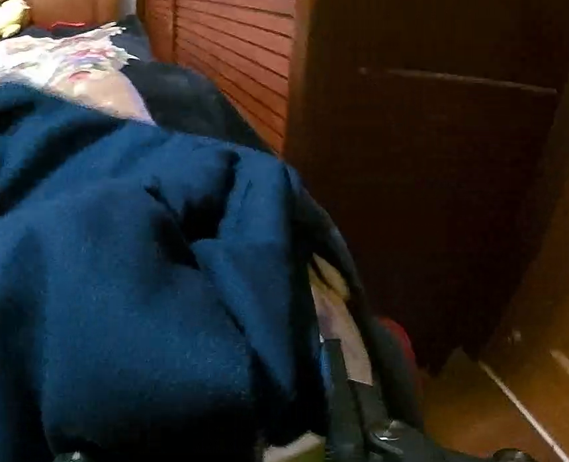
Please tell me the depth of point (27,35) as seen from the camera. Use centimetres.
Approx. 116 cm.
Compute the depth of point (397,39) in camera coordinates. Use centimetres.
Approx. 34 cm.
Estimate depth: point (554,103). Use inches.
Approx. 18 in.
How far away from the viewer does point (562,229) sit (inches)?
Approx. 23 in.
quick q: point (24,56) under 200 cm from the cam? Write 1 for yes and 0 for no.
1
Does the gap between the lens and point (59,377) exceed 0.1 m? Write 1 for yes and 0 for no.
0
